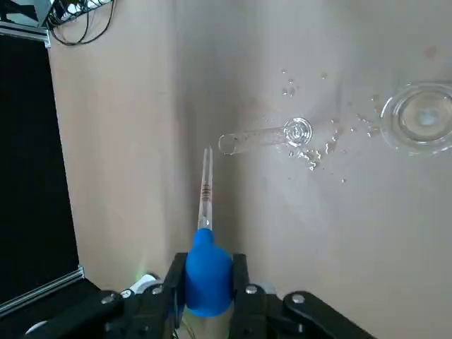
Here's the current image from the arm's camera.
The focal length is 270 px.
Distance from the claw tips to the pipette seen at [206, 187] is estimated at 8 cm.
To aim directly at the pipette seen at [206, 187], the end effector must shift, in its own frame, up.
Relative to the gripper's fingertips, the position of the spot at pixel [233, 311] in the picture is lower.
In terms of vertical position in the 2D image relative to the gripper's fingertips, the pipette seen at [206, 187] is further up.
